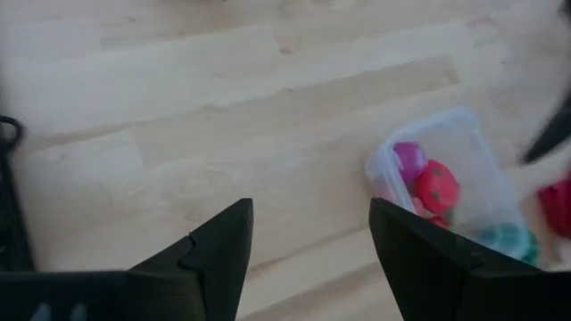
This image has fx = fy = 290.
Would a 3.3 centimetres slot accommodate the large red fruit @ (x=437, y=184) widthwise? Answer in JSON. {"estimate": false}
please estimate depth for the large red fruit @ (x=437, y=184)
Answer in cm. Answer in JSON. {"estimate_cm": 33.4}
